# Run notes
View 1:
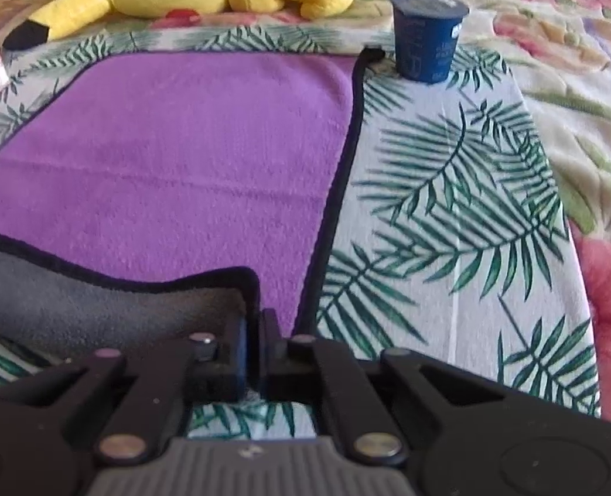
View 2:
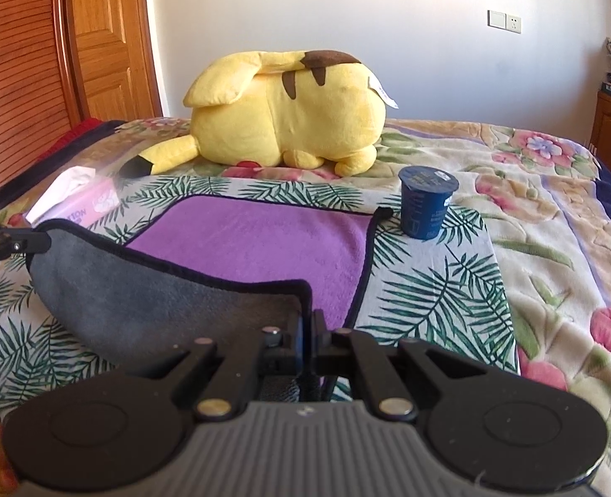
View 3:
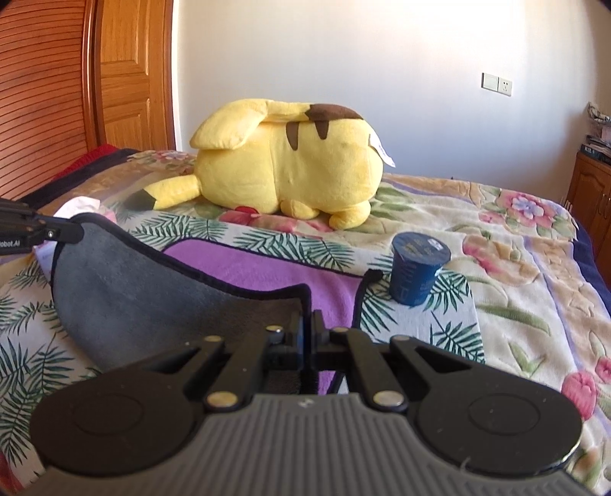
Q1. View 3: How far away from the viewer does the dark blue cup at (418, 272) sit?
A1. 27.5 centimeters.

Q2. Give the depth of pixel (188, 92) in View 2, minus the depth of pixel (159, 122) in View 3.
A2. -101.3 centimeters.

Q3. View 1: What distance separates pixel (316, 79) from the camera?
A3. 33.3 centimeters.

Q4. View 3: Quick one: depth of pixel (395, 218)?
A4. 52.8 centimeters.

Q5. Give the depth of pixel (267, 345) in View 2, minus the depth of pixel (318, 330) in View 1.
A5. -10.7 centimeters.

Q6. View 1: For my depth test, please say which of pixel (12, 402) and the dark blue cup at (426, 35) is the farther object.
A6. The dark blue cup at (426, 35).

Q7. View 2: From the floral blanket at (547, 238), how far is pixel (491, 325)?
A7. 23.3 centimeters.

